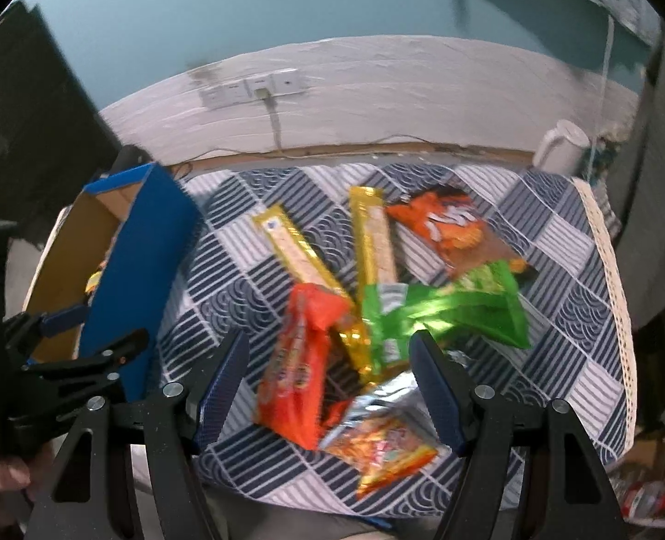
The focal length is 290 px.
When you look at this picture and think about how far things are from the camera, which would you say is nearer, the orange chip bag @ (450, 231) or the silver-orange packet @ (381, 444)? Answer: silver-orange packet
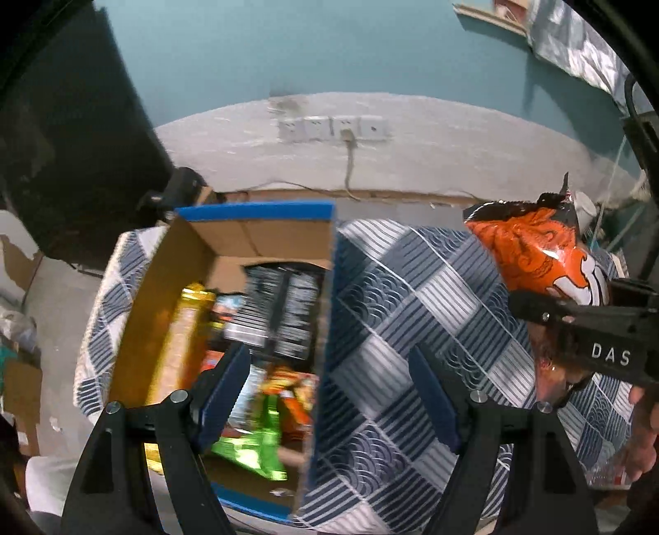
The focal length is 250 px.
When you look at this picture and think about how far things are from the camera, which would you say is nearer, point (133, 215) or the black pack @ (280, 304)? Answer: black pack @ (280, 304)
